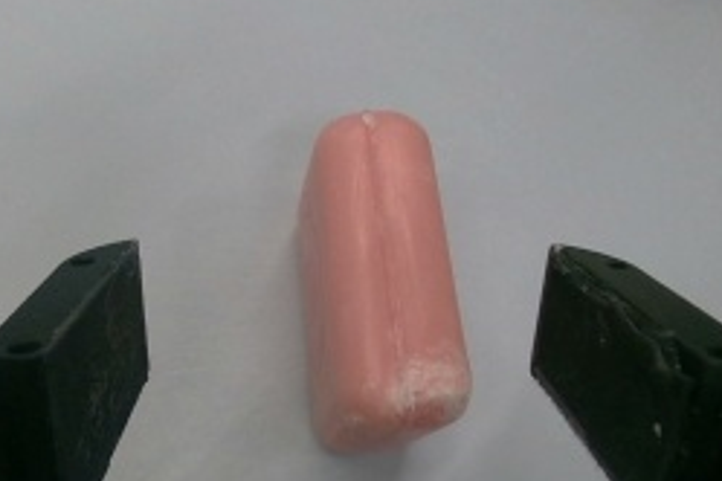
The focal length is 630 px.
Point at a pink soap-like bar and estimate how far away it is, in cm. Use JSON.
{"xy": [381, 282], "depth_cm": 13.8}
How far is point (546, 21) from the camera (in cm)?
23.9
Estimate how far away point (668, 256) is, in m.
0.209
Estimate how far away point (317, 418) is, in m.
0.168
